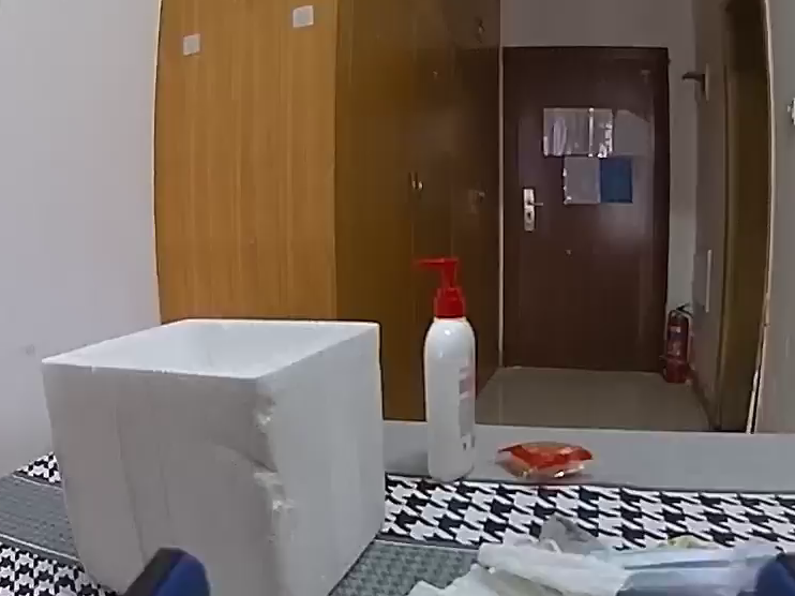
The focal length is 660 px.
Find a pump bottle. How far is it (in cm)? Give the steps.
Position in the image: (450, 388)
Opposite edges: (446, 256), (453, 479)
Apparent size = sqrt((453 - 446)^2 + (479 - 256)^2) = 223 px
Actual size: about 20.0 cm
Distance = focal length * actual size / apparent size = 660 * 20.0 / 223 = 59.2 cm
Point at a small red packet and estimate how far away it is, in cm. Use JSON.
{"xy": [544, 460], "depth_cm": 58.8}
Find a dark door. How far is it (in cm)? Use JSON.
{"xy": [586, 204], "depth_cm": 393.3}
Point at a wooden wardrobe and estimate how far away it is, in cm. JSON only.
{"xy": [266, 65], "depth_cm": 155.9}
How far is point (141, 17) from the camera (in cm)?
150.0
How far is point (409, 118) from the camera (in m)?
2.164
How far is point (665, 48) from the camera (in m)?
3.615
